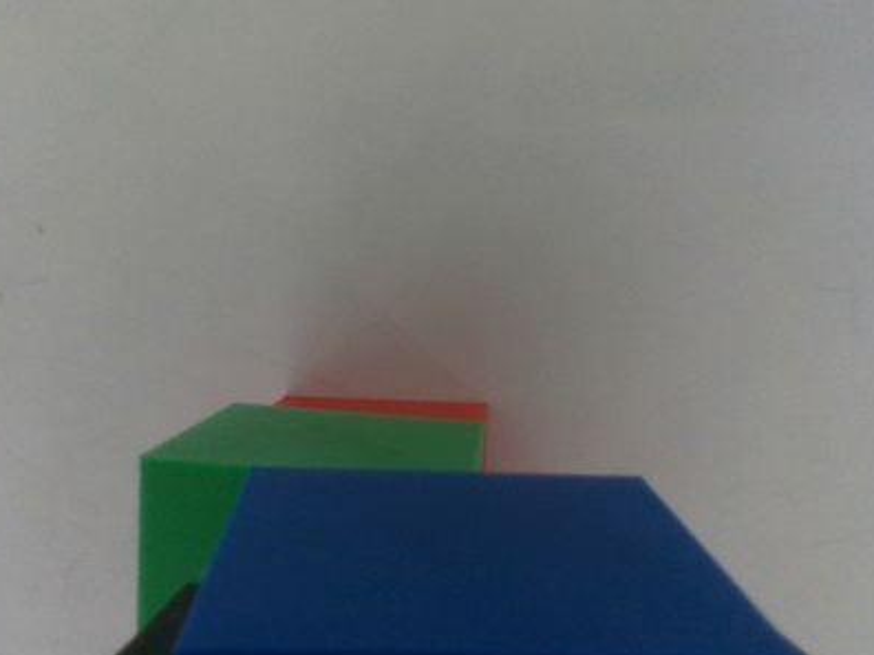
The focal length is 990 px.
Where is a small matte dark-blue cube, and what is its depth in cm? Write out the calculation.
Position in the image: (471, 631)
Opposite edges: (184, 631), (773, 631)
Size in the image = 773 - 184 = 589 px
Physical size ~ 5.5 cm
Depth = focal length * physical size / size in the image = 990 * 5.5 / 589 = 9.2 cm
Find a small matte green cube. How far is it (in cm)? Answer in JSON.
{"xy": [197, 466], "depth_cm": 15.7}
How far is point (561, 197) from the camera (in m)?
0.23
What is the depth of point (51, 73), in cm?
23.7
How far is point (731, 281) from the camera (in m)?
0.23
